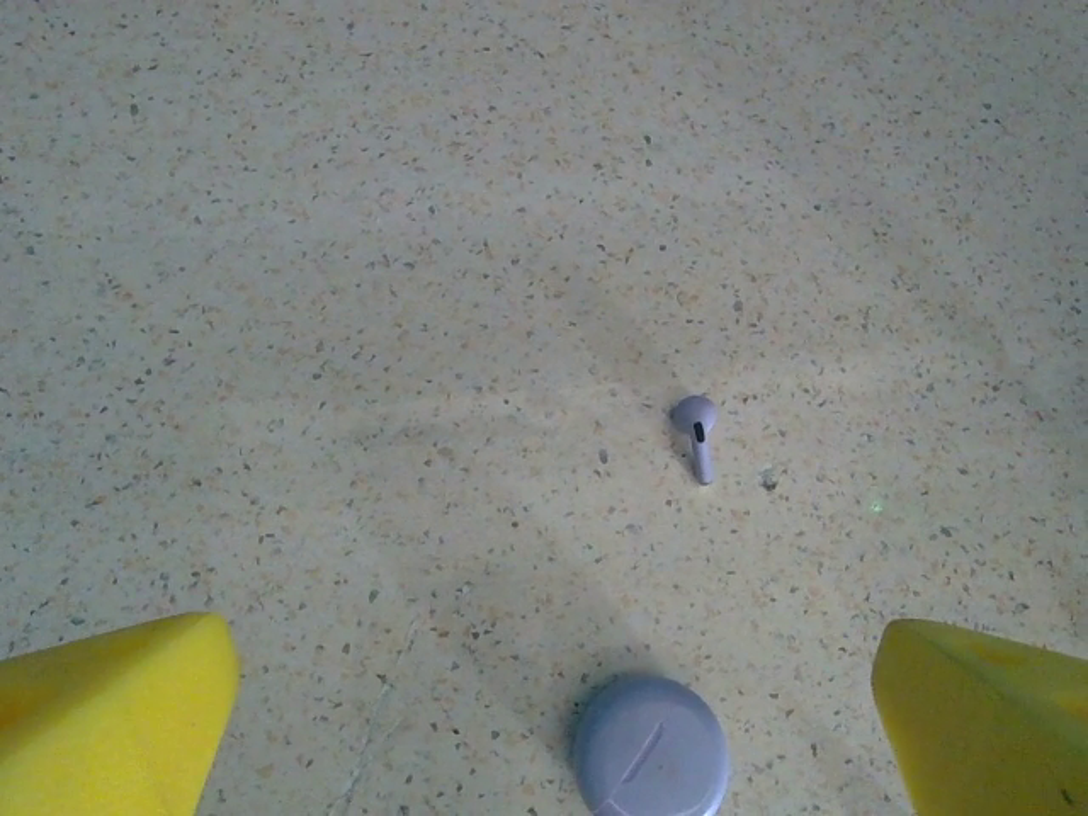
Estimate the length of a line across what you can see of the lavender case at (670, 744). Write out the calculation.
Actual span ≈ 4.9 cm
Edges: (572, 744), (726, 744)
Span in the image = 726 − 572 = 154 px
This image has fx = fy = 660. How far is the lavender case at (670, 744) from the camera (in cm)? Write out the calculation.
Distance from the camera = focal length × actual span / span in the image = 660 × 4.9 / 154 = 21.0 cm
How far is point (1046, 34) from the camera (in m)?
0.328
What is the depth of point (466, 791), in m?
0.214
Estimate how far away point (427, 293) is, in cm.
25.8
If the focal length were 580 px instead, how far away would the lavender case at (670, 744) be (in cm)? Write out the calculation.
Distance from the camera = focal length × actual span / span in the image = 580 × 4.9 / 154 = 18.5 cm
